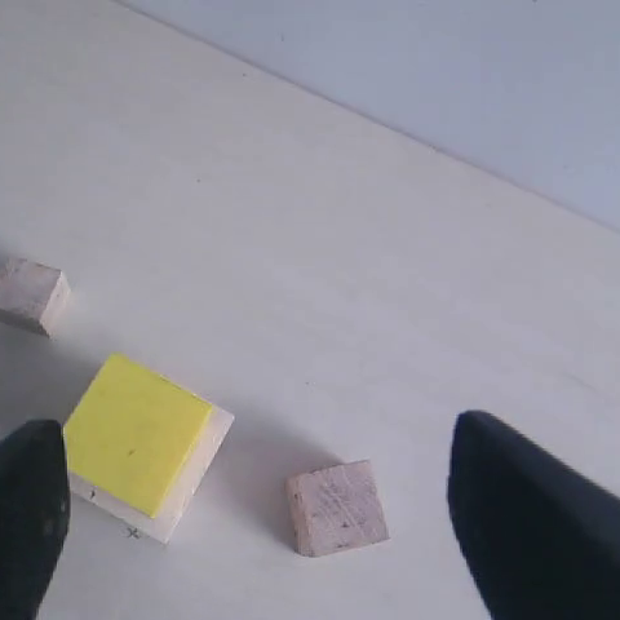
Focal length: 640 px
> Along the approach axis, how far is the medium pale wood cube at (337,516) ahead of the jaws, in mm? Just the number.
219
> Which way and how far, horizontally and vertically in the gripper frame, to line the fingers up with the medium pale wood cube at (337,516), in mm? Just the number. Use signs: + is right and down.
55, 197
